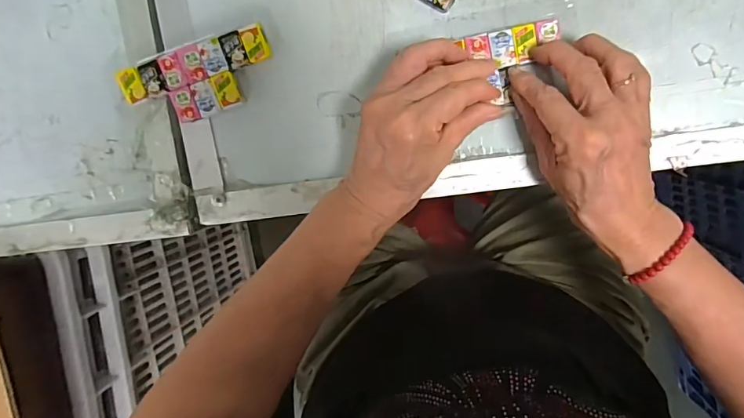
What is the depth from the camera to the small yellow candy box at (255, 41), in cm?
32.4
